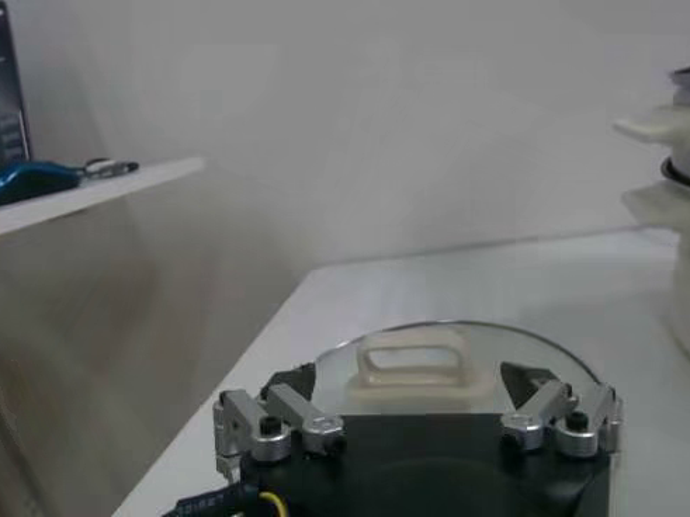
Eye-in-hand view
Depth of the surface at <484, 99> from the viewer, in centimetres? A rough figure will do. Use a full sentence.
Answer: The surface at <484, 99> lies at roughly 63 cm from the camera.
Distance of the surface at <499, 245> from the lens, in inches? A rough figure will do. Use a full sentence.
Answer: The surface at <499, 245> appears at a camera distance of 27 in.
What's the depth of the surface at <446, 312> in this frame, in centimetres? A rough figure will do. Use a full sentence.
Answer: Relative to the camera, the surface at <446, 312> sits at a depth of 52 cm.
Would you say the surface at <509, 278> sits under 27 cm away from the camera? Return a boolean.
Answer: False
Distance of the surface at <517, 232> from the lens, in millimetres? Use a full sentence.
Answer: Relative to the camera, the surface at <517, 232> sits at a depth of 673 mm.
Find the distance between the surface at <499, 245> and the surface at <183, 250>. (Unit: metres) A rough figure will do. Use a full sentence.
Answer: A straight line from the surface at <499, 245> to the surface at <183, 250> would be 0.53 m long.
